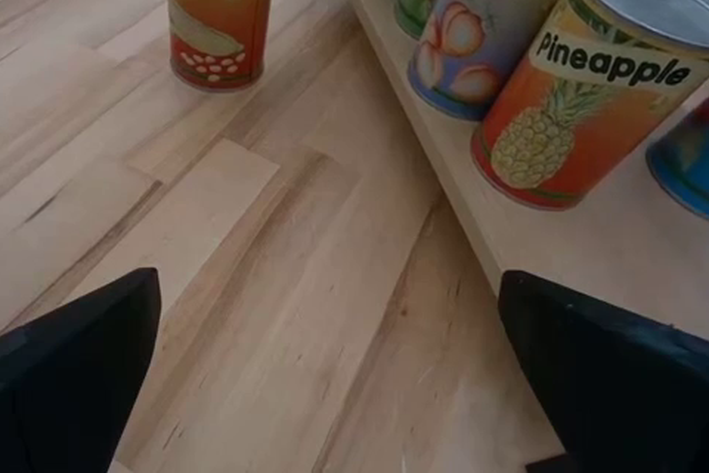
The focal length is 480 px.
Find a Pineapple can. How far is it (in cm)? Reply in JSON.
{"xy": [644, 28], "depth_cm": 17.3}
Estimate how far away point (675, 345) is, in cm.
7.0
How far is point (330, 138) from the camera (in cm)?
32.3
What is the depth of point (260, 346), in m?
0.23
